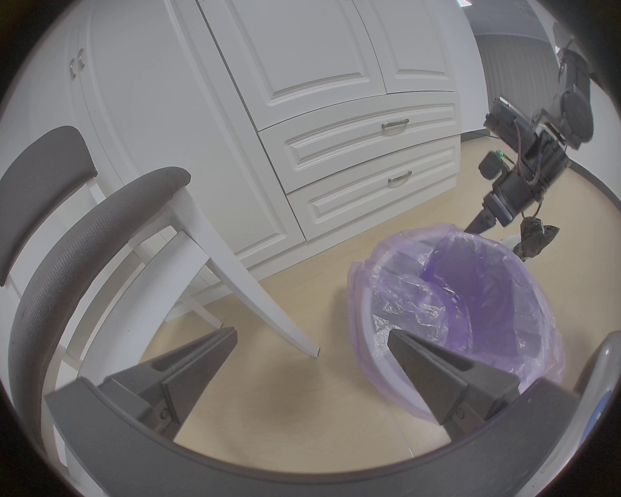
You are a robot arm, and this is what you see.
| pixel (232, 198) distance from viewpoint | 42.9 centimeters |
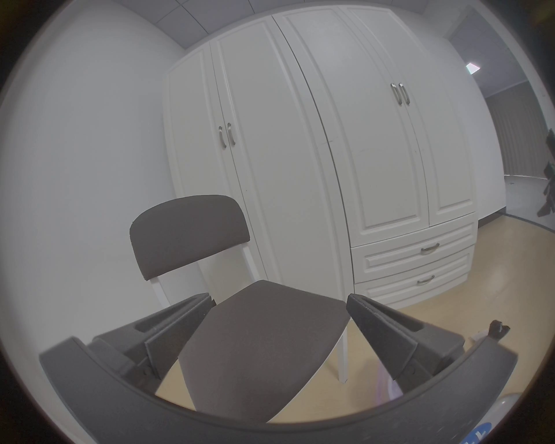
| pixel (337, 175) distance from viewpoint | 54.5 centimeters |
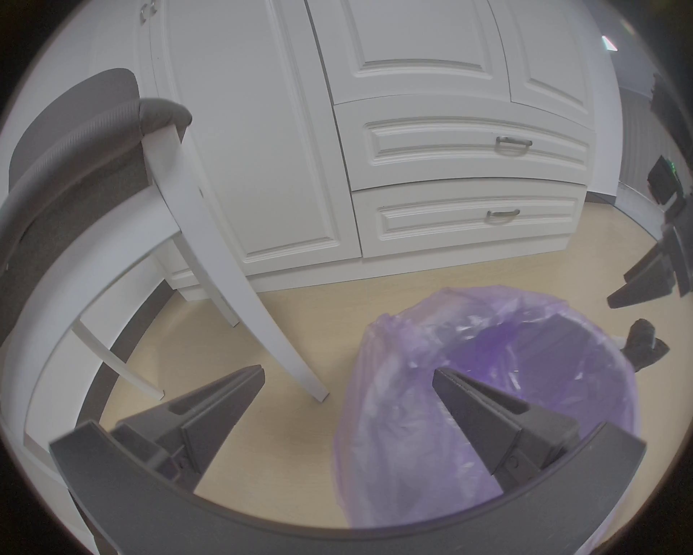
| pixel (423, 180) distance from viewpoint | 36.4 centimeters |
